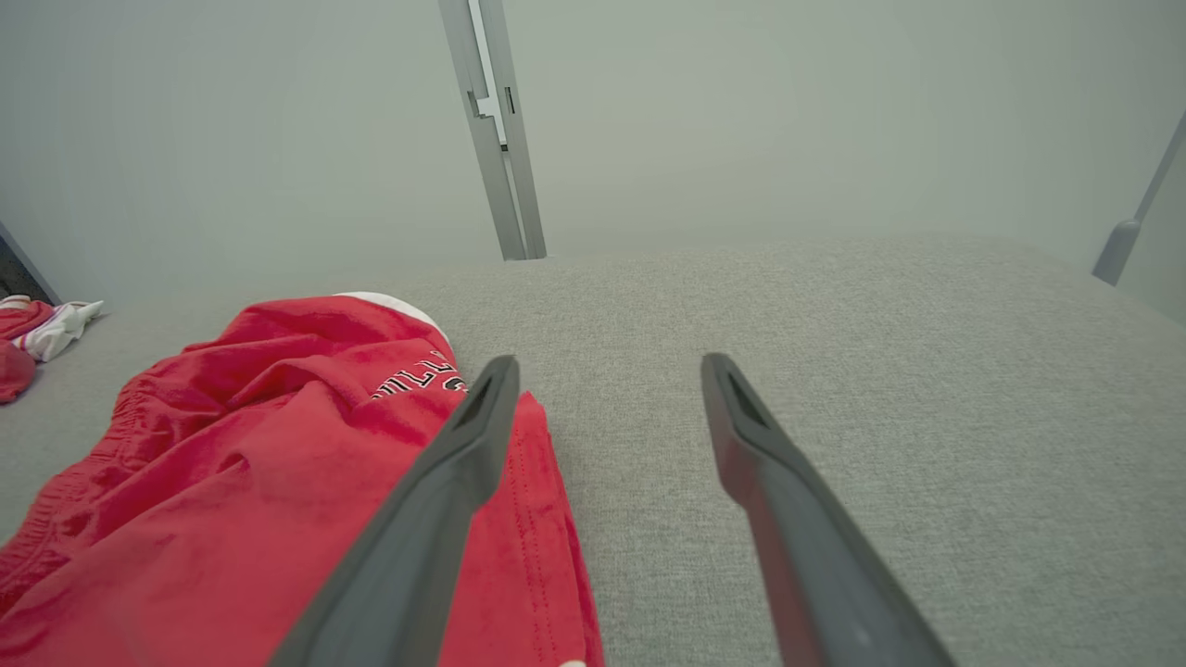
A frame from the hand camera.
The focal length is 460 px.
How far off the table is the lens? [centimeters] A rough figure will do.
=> 18 cm
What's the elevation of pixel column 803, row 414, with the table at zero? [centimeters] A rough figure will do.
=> 0 cm
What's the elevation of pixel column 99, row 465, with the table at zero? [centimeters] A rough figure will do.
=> 2 cm
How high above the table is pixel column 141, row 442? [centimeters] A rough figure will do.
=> 2 cm
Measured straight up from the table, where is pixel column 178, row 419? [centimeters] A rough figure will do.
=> 2 cm
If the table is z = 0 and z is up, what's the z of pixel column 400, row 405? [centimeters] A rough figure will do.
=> 4 cm
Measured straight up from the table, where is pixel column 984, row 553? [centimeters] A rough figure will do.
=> 0 cm
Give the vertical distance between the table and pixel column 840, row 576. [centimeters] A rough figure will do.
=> 12 cm
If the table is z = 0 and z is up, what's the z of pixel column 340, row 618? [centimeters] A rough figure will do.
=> 12 cm
